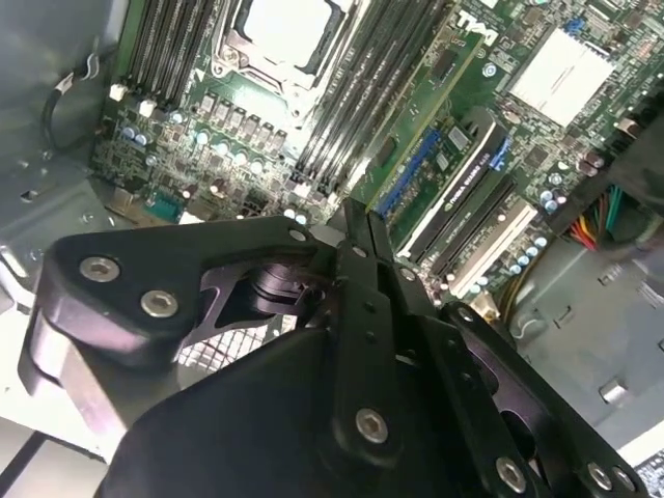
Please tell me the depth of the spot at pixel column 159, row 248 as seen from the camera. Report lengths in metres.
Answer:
That's 0.085 metres.
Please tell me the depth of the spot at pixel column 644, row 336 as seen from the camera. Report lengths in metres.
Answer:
That's 0.209 metres.
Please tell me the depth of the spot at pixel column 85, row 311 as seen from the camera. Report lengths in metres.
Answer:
That's 0.067 metres.
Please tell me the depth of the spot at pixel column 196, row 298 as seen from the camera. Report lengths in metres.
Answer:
That's 0.079 metres.
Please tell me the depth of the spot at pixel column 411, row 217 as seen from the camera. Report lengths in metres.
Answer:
That's 0.239 metres.
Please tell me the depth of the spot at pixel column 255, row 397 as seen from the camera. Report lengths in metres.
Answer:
That's 0.069 metres.
